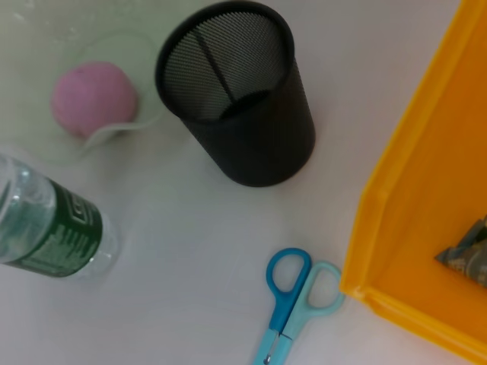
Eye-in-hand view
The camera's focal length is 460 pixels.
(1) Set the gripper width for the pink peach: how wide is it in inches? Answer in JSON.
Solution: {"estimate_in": 2.7}
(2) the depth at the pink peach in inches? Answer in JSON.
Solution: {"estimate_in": 13.9}
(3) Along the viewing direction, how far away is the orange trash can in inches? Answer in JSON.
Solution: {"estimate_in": 11.8}
